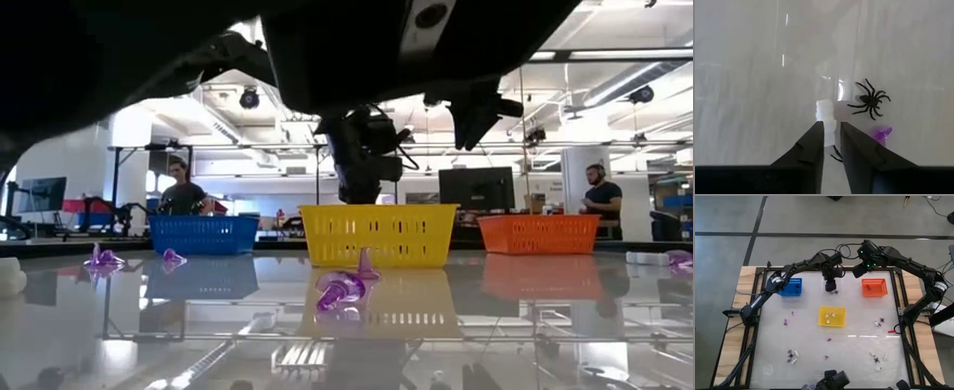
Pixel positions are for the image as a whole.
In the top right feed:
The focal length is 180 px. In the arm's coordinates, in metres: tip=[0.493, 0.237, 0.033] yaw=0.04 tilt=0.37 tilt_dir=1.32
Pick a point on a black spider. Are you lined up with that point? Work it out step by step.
Black spider: pixel (870, 101)
Where the gripper would land: (826, 123)
Error right in the picture ≈ 0.036 m
Error up in the picture ≈ 0.018 m
Picture right, in the arm's axes = (cos(yaw), sin(yaw)) = (cos(0.04), sin(0.04)) = (0.999, 0.040)
Picture up, in the arm's axes = (-sin(yaw), cos(yaw)) = (-0.040, 0.999)
Move = error right · picture right + error up · picture up = 0.036 · (0.999, 0.040) + 0.018 · (-0.040, 0.999) = (0.035, 0.019) m
New position = tip + move = (0.493, 0.237) + (0.035, 0.019) = (0.528, 0.256) m
Length of the move = √(0.035² + 0.019²) = 0.040 m
Lined up (within 0.02 m)? 0.040 ≥ 0.02, so no
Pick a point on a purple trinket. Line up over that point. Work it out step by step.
Purple trinket: pixel (882, 134)
Where the gripper would land: (826, 123)
Error right in the picture ≈ 0.048 m
Error up in the picture ≈ -0.010 m
Picture right, in the arm's axes = (cos(yaw), sin(yaw)) = (cos(0.04), sin(0.04)) = (0.999, 0.040)
Picture up, in the arm's axes = (-sin(yaw), cos(yaw)) = (-0.040, 0.999)
Move = error right · picture right + error up · picture up = 0.048 · (0.999, 0.040) + (-0.010) · (-0.040, 0.999) = (0.048, -0.008) m
New position = tip + move = (0.493, 0.237) + (0.048, -0.008) = (0.541, 0.229) m
Length of the move = √(0.048² + (-0.008)²) = 0.049 m
Lined up to begin with (within 0.02 m)? 0.049 ≥ 0.02, so no
